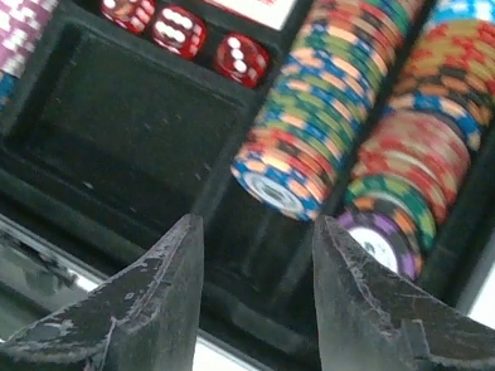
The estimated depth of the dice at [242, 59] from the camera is 23.9 centimetres.
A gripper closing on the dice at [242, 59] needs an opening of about 2.4 centimetres.
